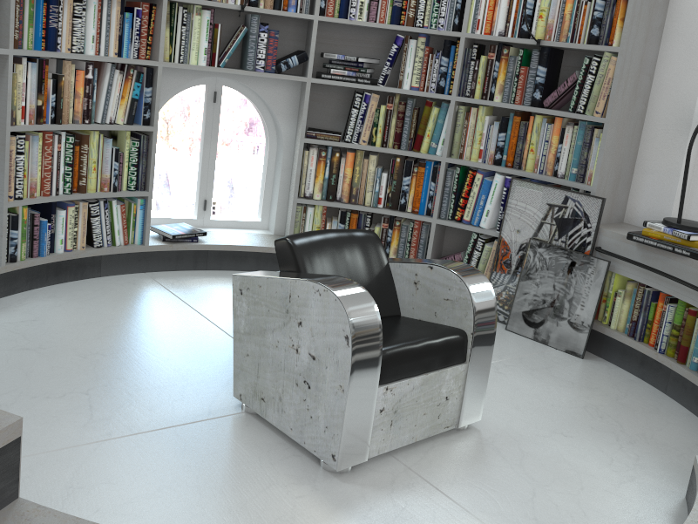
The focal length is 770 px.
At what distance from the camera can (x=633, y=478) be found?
308cm

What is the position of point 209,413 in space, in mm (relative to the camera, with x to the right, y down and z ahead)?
(-556, 602, 3090)

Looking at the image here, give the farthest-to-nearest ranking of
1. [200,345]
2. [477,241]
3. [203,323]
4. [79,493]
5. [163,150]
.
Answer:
1. [163,150]
2. [477,241]
3. [203,323]
4. [200,345]
5. [79,493]

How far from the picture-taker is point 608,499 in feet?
9.52

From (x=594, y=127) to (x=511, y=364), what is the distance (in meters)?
1.41

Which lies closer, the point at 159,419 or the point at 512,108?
the point at 159,419

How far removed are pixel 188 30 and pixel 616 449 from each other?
3.20 meters

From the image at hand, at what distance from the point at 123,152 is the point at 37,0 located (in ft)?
3.24

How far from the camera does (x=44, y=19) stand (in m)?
3.89

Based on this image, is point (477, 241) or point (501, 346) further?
point (477, 241)

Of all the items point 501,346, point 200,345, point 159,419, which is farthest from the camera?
point 501,346

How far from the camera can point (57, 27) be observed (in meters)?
3.94

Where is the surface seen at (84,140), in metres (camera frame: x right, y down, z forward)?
(-1.47, -0.67, 4.22)

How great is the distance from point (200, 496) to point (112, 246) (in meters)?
2.38

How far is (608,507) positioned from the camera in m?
2.84

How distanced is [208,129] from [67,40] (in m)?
1.27

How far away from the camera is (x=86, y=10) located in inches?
161

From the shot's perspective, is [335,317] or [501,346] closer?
[335,317]

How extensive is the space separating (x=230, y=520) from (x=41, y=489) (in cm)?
61

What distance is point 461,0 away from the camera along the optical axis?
182 inches

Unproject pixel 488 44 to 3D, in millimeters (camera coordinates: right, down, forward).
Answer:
(882, -1373, 4862)

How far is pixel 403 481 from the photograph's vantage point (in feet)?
9.22

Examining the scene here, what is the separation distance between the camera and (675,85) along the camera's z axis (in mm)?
4257
